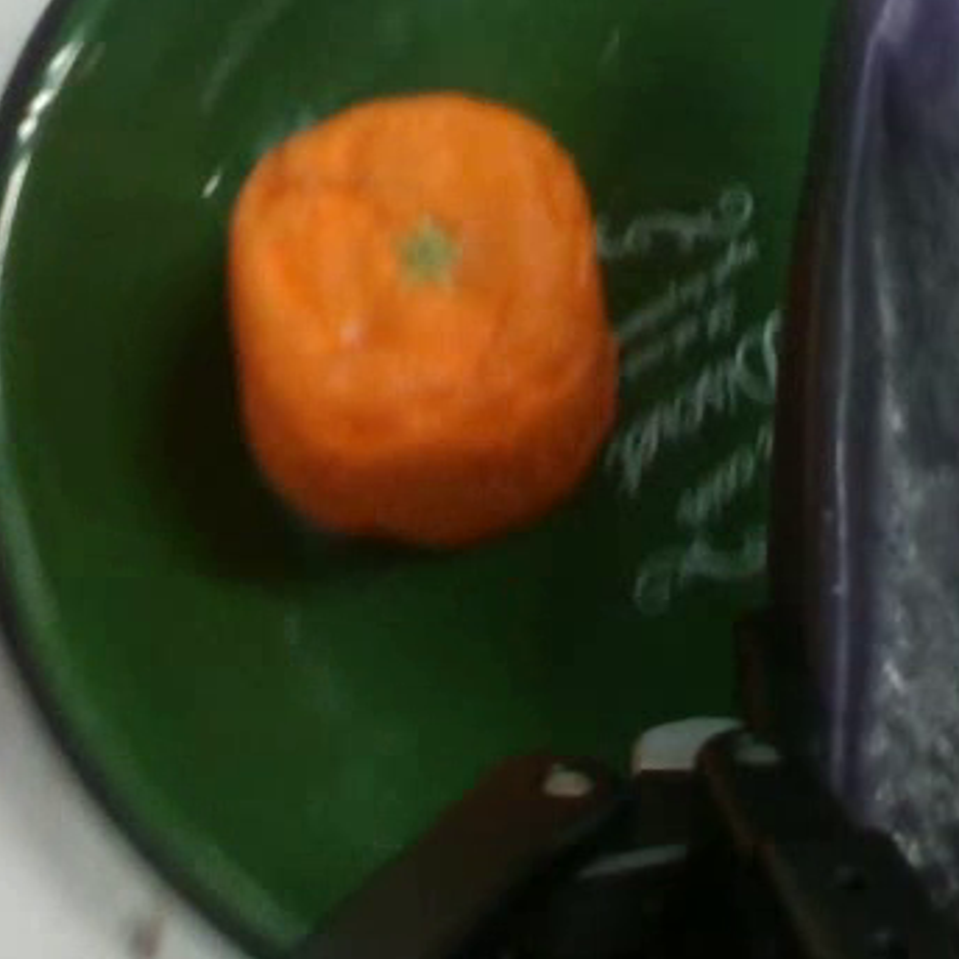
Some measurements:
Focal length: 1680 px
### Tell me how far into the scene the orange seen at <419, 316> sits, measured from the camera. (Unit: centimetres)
about 21.8 centimetres

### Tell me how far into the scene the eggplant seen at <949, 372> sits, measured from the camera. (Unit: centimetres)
about 16.3 centimetres

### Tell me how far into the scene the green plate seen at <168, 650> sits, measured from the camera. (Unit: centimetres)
about 24.1 centimetres

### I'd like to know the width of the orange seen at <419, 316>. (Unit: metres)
about 0.050 metres

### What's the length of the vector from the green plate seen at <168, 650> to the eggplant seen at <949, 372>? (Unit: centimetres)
about 13.0 centimetres

